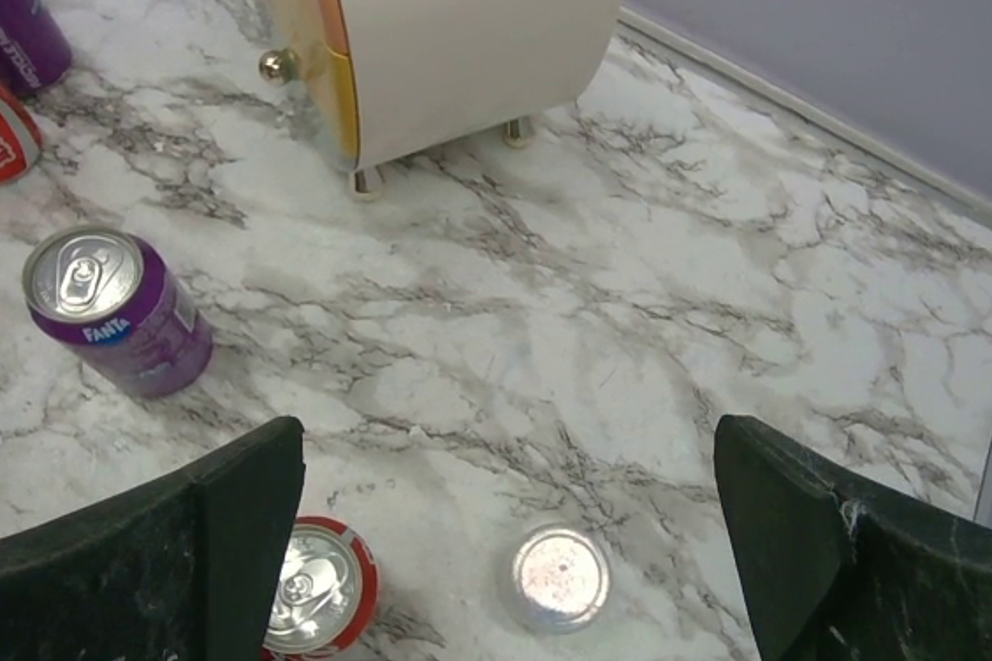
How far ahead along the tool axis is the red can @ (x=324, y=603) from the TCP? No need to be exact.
It's 0.02 metres.
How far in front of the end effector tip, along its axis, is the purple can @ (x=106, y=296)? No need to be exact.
Estimated 0.15 metres.
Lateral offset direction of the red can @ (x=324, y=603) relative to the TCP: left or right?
My answer: left.
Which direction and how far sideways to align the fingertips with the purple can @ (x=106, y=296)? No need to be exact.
For the purple can @ (x=106, y=296): 0.20 metres left.
